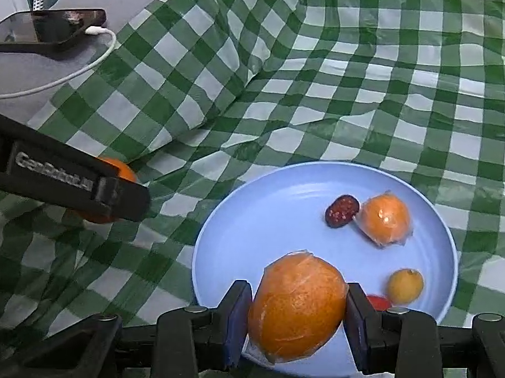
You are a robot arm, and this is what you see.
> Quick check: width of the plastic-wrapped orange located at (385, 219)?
I'd put it at 43 mm.
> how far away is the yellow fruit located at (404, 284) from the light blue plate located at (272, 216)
Estimated: 130 mm.
